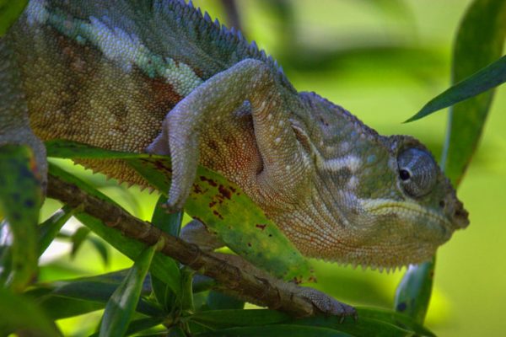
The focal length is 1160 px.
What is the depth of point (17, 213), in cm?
26.3
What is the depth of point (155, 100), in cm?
36.8
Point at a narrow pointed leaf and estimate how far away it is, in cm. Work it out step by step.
Pixel: (212, 209)
Endpoints: (53, 141), (309, 264)
Apparent span = √((309 - 53)² + (264 - 141)²) = 284 px
Real span ≈ 8.3 cm
Depth = focal length · real span / apparent span = 1160 · 8.3 / 284 = 33.9 cm
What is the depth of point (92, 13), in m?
0.363
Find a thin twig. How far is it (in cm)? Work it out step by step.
Pixel: (189, 253)
Endpoints: (50, 184), (315, 313)
Apparent span = √((315 - 50)² + (313 - 184)²) = 295 px
Real span ≈ 8.2 cm
Depth = focal length · real span / apparent span = 1160 · 8.2 / 295 = 32.2 cm
